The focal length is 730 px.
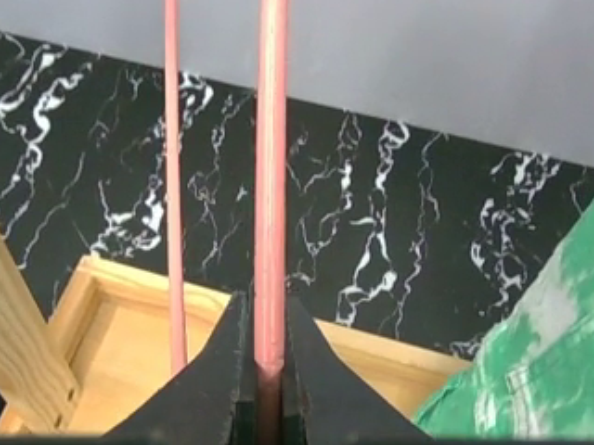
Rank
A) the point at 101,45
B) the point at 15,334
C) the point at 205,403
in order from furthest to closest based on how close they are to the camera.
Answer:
the point at 101,45 → the point at 15,334 → the point at 205,403

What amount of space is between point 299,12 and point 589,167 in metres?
0.329

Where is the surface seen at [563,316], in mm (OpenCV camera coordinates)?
(114, 40, 315)

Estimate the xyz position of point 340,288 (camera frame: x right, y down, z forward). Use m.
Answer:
(0.038, 0.058, 0.644)

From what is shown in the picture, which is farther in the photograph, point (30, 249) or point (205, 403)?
point (30, 249)

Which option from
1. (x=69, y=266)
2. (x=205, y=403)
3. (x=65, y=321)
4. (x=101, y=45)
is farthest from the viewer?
(x=101, y=45)

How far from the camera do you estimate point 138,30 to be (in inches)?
28.91

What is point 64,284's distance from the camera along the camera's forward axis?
62.6 cm

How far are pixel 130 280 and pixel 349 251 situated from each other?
0.662 feet

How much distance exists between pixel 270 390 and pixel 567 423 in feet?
0.772

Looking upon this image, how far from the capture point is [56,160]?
2.287 ft

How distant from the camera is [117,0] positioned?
708mm

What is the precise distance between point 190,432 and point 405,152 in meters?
0.668

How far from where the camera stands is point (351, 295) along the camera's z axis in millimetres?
640

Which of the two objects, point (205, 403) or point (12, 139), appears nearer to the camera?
point (205, 403)

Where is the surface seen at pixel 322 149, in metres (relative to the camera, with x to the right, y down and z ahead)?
(0.024, -0.073, 0.726)

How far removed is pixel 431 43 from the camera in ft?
2.159

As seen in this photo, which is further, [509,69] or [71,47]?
[71,47]

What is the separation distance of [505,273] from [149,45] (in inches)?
16.58

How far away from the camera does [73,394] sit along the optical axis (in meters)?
0.551

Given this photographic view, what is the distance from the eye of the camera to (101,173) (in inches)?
27.26

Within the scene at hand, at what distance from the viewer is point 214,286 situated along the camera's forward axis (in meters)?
0.636

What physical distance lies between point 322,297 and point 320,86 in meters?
0.228
